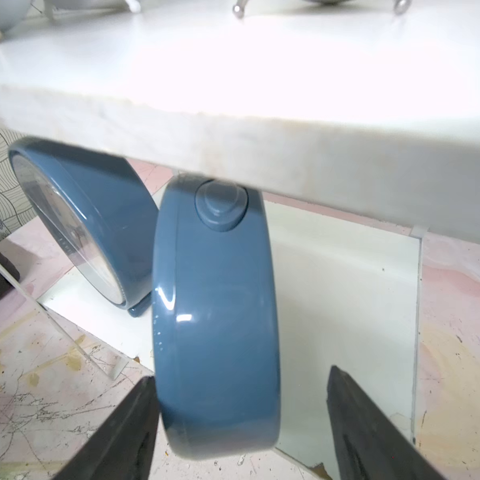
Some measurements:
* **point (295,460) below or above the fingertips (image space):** Below.
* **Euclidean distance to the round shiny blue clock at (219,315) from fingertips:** 35 mm.
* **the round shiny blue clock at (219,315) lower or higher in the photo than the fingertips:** Higher.
